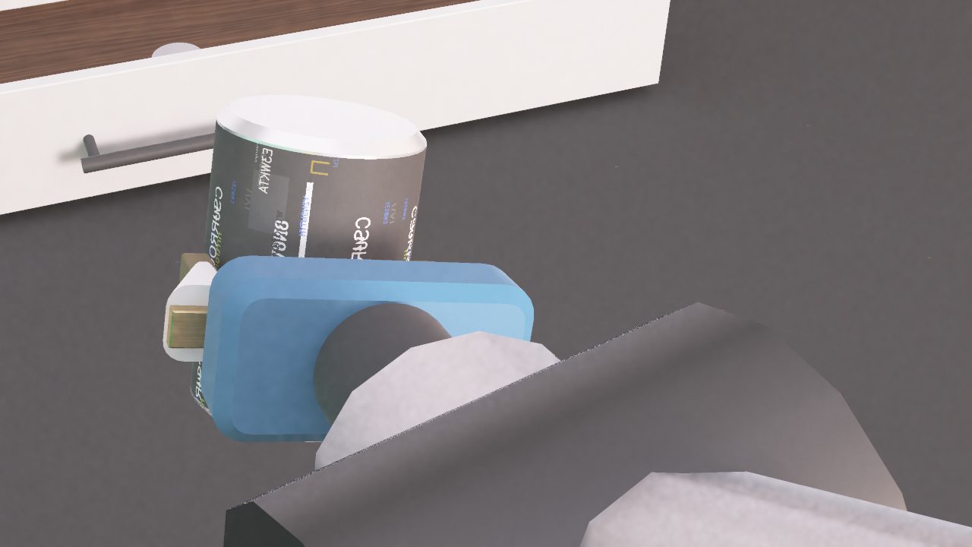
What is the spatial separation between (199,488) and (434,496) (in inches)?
26.22

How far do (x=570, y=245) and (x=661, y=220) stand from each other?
0.255 feet

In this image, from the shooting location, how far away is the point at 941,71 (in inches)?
51.81

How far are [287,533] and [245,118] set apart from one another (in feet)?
0.81

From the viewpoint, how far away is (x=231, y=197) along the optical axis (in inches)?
20.28

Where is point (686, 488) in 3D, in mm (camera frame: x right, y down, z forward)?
(39, 41, 291)

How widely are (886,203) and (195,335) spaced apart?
813mm

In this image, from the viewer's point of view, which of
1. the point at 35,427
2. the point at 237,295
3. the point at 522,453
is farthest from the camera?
the point at 35,427

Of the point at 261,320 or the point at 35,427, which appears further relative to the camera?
the point at 35,427

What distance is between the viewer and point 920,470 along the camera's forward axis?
0.97 metres

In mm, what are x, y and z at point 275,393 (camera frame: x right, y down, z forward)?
(-63, 36, 455)

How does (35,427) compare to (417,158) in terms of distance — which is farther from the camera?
(35,427)

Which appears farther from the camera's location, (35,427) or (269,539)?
(35,427)

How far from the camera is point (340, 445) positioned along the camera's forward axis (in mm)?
372

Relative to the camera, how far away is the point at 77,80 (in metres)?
1.05

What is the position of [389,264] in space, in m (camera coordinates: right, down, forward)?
(-0.030, -0.003, 0.477)

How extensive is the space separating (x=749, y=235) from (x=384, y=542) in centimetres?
88.3

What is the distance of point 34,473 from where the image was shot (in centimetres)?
93.6

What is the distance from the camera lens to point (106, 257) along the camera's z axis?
3.569ft

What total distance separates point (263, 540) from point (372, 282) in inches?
6.27

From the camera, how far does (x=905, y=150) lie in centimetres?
122.7

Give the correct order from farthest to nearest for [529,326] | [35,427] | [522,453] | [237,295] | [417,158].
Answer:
[35,427] > [417,158] > [529,326] > [237,295] > [522,453]

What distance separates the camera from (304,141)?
1.645 feet
